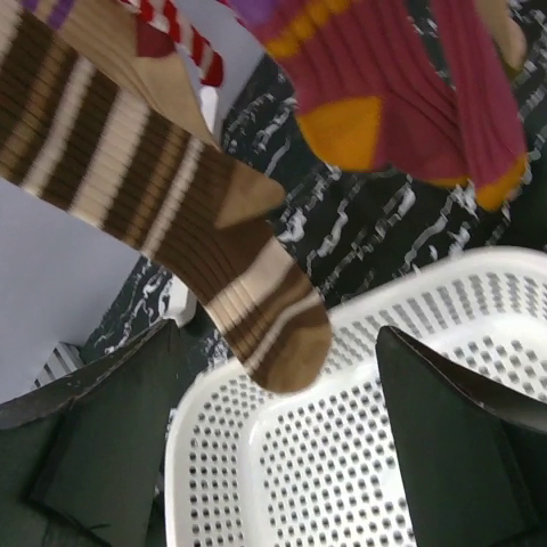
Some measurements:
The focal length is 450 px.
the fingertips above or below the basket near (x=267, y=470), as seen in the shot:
above
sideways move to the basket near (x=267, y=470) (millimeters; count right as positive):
-8
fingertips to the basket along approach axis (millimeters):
53
